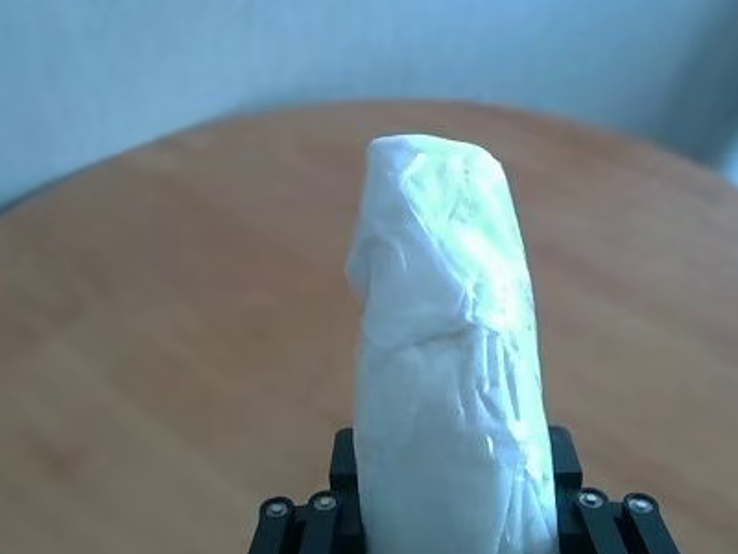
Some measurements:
Q: depth of the sandbag seen at 445,375
Use metres. Just the number.
A: 0.148
Q: depth of pixel 98,313
Use metres. Just the number.
A: 0.405
Q: depth of pixel 91,36
Use metres. Just the number.
A: 0.450
Q: depth of pixel 190,464
Use metres. Just the number.
A: 0.337
Q: depth of pixel 441,490
Use metres. Just the number.
A: 0.142
Q: depth of pixel 617,457
Use metres. Just the number.
A: 0.330
